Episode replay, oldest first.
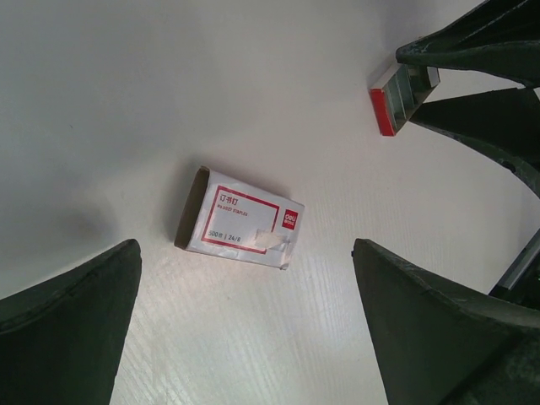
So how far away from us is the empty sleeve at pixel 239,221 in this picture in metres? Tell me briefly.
It's roughly 0.180 m from the lens.
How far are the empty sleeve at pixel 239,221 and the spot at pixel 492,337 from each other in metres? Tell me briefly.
About 0.127 m, straight-line.
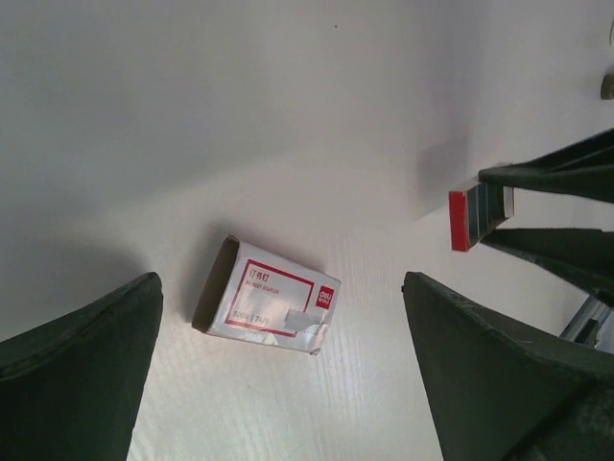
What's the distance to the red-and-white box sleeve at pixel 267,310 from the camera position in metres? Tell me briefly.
Roughly 0.176 m from the viewpoint.
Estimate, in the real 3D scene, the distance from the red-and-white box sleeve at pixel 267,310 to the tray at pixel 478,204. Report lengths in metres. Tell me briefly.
Roughly 0.150 m.
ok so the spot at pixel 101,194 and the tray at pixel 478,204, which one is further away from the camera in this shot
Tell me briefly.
The tray at pixel 478,204, it's more distant.
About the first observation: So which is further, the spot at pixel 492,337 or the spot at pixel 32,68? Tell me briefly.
The spot at pixel 32,68 lies farther out.
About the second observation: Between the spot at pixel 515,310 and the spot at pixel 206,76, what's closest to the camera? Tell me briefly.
The spot at pixel 206,76.
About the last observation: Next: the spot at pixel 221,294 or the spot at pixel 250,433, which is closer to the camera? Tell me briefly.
That's the spot at pixel 221,294.
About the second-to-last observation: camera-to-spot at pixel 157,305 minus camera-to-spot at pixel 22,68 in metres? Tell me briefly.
The spot at pixel 157,305 sits 0.054 m further back.
